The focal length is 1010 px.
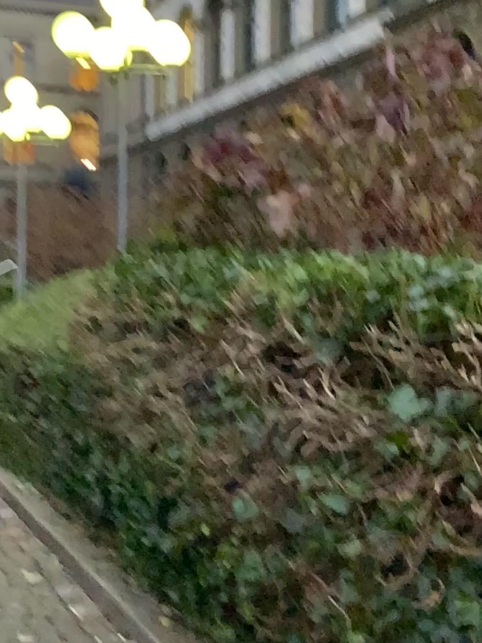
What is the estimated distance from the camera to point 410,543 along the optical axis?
2.66m

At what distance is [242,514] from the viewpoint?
10.9 ft

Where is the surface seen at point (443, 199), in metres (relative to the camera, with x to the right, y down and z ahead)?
(0.79, -0.48, 3.97)

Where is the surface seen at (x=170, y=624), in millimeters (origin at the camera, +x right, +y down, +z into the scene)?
(-282, 1209, 4125)

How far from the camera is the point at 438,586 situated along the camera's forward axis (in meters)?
2.51

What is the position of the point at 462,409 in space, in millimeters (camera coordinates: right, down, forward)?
(543, 215, 2548)

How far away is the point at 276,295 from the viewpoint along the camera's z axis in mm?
3509

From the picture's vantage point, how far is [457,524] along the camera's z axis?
2.59m

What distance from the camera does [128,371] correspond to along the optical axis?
480 centimetres

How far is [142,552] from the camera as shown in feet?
14.2

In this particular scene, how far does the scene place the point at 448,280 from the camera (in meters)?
2.75

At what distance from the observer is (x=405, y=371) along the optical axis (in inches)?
109
